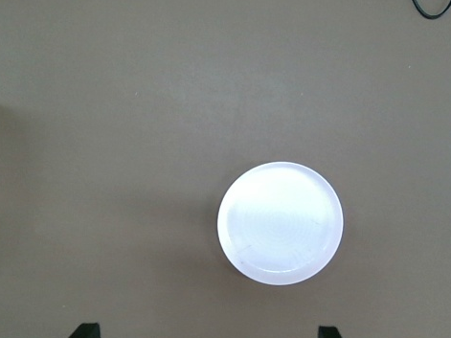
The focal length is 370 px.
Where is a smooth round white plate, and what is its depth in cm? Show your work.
Location: (280, 216)
Edges: (225, 195), (335, 251)
Apparent span = sqrt((335 - 225)**2 + (251 - 195)**2) = 123 px
True span ~ 18.5 cm
Distance from the camera = focal length * true span / apparent span = 370 * 18.5 / 123 = 55.7 cm
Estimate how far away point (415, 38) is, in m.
0.53
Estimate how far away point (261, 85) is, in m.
0.53
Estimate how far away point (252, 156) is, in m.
0.55
